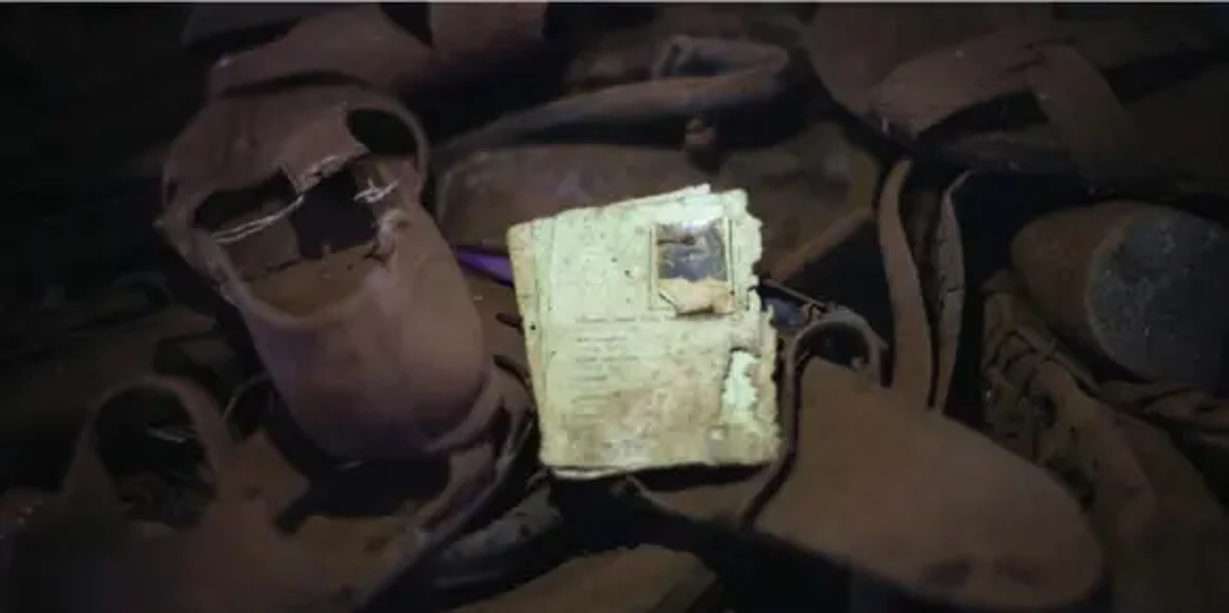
The faded yellow paper booklet has a width of 4 in.
